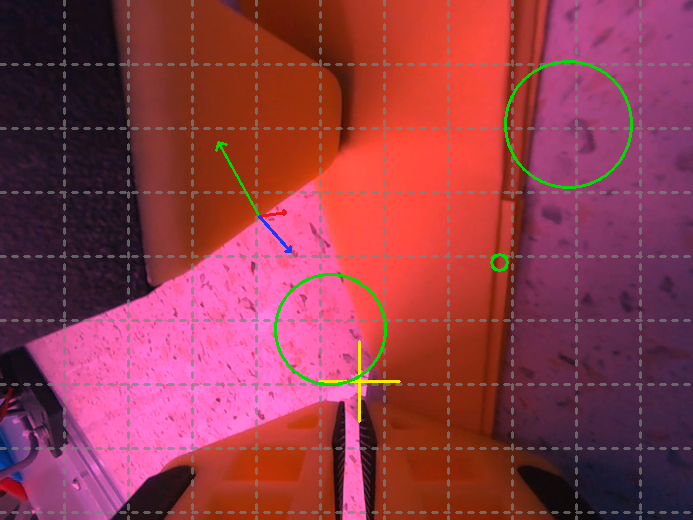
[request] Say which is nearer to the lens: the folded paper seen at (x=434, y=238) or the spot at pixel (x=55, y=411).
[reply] The folded paper seen at (x=434, y=238).
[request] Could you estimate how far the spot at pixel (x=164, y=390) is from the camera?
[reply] 17.1 cm.
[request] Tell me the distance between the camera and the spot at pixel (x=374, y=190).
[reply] 7.3 cm.
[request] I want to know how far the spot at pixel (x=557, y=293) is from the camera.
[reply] 6.0 cm.
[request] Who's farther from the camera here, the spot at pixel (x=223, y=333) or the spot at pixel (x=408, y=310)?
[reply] The spot at pixel (x=223, y=333).
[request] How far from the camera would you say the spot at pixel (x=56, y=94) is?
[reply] 3.8 cm.
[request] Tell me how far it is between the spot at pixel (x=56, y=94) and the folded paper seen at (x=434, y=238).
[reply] 5.2 cm.
